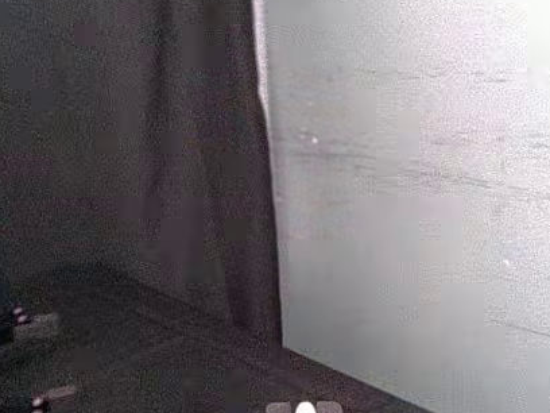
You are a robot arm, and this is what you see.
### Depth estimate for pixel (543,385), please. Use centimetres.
72.3 centimetres

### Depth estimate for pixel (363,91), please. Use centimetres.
80.5 centimetres

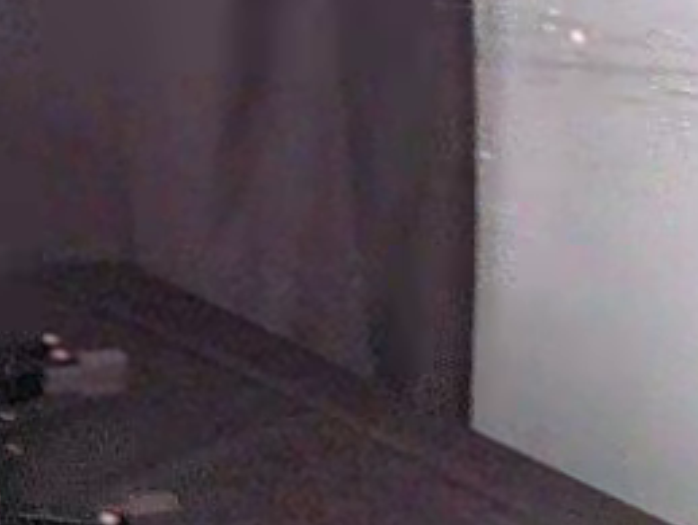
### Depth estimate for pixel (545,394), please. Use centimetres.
99.5 centimetres

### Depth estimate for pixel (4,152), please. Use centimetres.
83.9 centimetres

